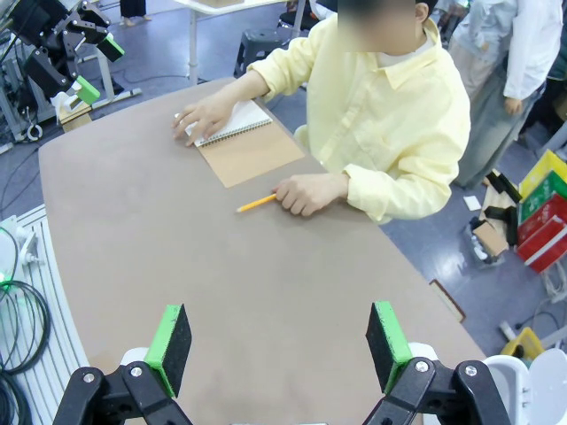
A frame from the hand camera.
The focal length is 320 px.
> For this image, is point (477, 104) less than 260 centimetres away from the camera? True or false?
true
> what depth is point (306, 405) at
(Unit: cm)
43.2 centimetres
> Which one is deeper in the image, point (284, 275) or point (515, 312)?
point (515, 312)
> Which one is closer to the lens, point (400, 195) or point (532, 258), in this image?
point (400, 195)
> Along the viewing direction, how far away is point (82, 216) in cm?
55.9 centimetres
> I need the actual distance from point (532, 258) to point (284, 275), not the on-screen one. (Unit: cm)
207.5 centimetres
